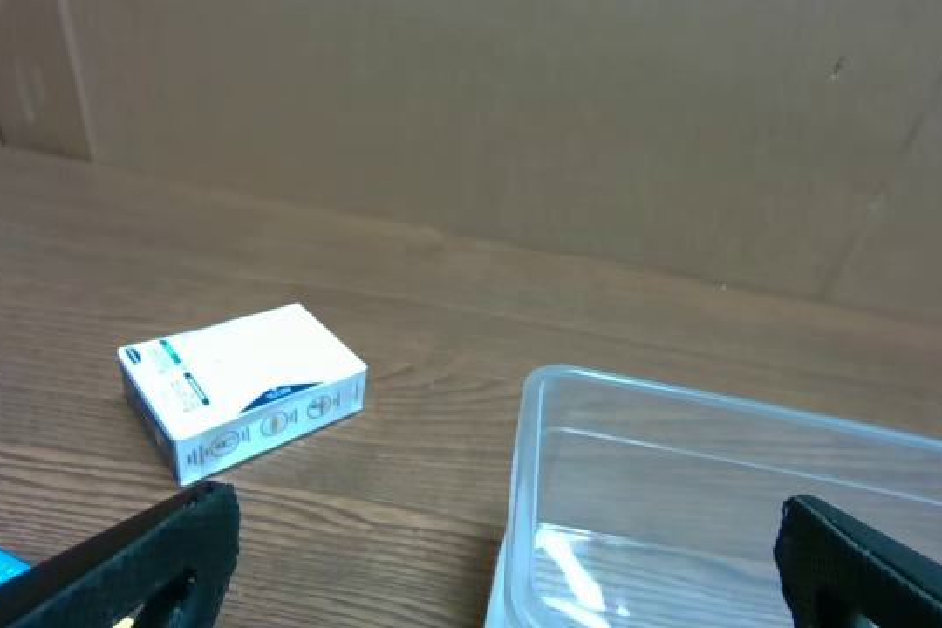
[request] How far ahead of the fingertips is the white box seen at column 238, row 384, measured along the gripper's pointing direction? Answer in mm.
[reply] The white box seen at column 238, row 384 is 180 mm ahead.
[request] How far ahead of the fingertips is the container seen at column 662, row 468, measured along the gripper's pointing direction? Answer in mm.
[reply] The container seen at column 662, row 468 is 147 mm ahead.
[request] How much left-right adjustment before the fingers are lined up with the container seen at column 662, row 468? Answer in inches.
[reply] Maybe 3.1 in right.
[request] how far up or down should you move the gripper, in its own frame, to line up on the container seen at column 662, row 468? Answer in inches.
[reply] The gripper's vertical error to the container seen at column 662, row 468, expressed in its own frame, is 4.7 in down.
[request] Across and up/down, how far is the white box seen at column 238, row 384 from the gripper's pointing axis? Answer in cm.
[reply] Move the gripper 14.1 cm left and 9.1 cm down.
